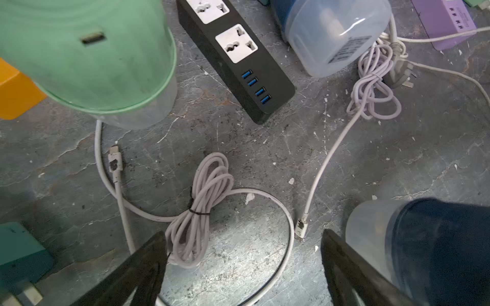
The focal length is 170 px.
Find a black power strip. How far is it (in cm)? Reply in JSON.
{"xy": [261, 86], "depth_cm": 17.6}
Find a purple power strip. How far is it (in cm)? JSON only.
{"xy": [444, 16], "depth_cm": 27.2}
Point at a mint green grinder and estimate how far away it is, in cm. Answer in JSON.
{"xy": [96, 51], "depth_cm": 7.8}
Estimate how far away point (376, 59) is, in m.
0.22
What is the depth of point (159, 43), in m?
0.10
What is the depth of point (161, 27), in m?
0.10
